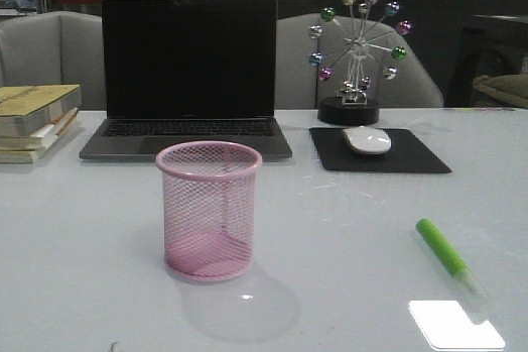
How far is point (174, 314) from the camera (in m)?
0.387
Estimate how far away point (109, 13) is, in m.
0.854
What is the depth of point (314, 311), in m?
0.388
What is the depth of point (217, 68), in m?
0.868
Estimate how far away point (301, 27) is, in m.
1.149
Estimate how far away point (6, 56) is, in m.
1.203
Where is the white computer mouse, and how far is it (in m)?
(362, 140), 0.705 m
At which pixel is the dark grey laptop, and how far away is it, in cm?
(178, 69), 86.8 cm
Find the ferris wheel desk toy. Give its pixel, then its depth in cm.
(357, 36), 85.2 cm
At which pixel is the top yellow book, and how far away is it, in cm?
(24, 111), 71.9 cm
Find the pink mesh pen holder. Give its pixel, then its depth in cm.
(210, 187), 38.5 cm
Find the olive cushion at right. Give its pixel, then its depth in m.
(513, 88), 1.548 m
